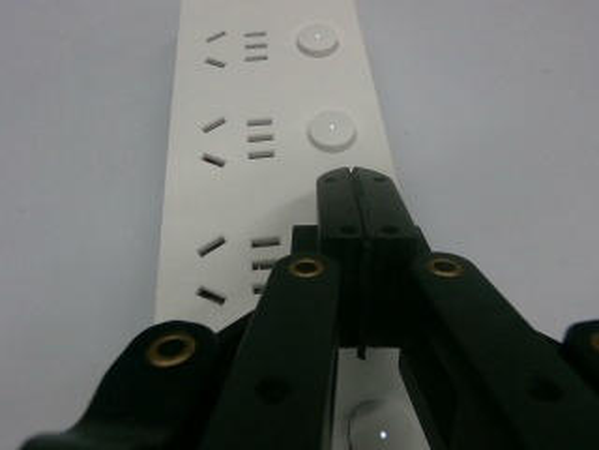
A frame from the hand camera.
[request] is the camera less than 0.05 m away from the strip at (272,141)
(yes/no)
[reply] no
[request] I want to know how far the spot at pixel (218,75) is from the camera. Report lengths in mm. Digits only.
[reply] 140
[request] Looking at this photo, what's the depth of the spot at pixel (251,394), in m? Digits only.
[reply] 0.050
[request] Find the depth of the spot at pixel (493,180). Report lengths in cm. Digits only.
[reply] 15.4
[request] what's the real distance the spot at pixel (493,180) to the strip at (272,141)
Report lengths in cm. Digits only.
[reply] 8.9
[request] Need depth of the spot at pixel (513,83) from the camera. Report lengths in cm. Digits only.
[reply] 17.8
